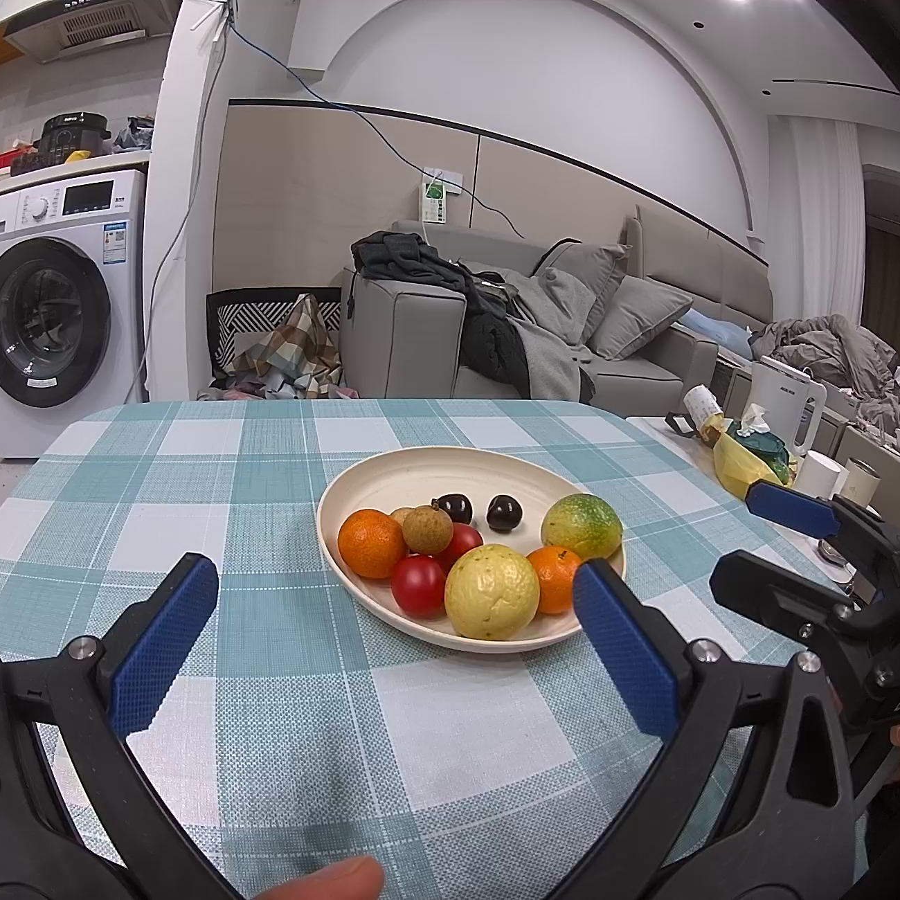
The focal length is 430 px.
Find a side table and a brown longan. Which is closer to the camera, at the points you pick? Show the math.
Side table: at (701, 457), depth ≈ 66.9 cm
Brown longan: at (427, 530), depth ≈ 21.5 cm
Compare the depths: 21.5 < 66.9
Closer to the camera: brown longan
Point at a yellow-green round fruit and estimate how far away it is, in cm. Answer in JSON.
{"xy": [493, 592], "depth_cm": 17.6}
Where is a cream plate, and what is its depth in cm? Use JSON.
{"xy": [406, 478], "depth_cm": 32.6}
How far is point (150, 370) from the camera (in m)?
1.046
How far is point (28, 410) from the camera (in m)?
0.915
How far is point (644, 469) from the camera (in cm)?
40.2
